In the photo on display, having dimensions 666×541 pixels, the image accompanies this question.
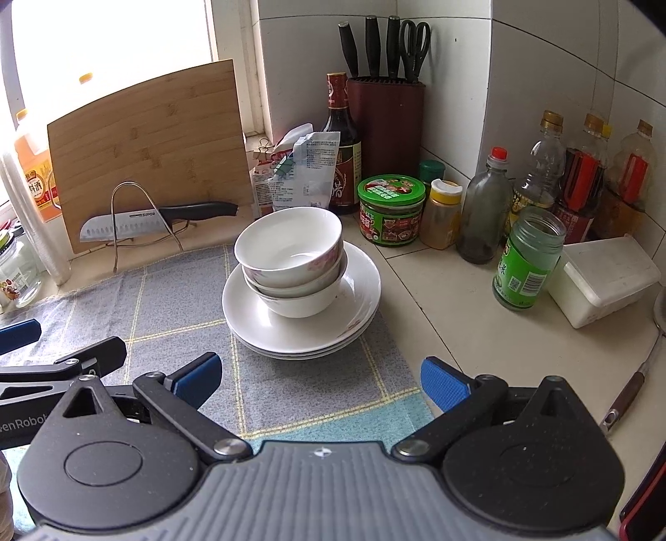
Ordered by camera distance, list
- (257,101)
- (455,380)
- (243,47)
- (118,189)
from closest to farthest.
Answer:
1. (455,380)
2. (118,189)
3. (243,47)
4. (257,101)

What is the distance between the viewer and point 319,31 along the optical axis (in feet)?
1.325

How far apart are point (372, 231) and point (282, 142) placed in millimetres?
226

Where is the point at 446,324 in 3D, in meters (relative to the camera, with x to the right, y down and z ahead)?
(0.151, 0.048, 0.357)

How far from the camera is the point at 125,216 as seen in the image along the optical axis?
42.6cm

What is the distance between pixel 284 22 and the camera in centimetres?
37.8

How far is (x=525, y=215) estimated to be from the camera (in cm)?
30.9

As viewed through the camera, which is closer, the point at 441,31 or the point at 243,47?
the point at 441,31

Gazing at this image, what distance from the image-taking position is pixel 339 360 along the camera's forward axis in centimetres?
33.1

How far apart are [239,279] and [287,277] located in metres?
0.120

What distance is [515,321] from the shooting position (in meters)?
0.350

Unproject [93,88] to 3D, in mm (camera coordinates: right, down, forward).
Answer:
(-512, -441, 442)

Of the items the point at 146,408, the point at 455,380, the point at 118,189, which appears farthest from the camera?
the point at 118,189

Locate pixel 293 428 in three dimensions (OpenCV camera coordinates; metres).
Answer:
(-0.028, 0.139, 0.277)

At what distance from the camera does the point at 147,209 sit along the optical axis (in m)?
0.438

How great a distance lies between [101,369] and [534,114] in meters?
0.570

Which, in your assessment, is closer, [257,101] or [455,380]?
[455,380]

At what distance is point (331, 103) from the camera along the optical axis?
0.421m

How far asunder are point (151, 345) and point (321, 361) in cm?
22.2

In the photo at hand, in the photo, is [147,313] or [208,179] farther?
[208,179]

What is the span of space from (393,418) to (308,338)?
0.401 ft

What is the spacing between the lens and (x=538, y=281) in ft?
1.032

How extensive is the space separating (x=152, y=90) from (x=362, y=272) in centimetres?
43.7
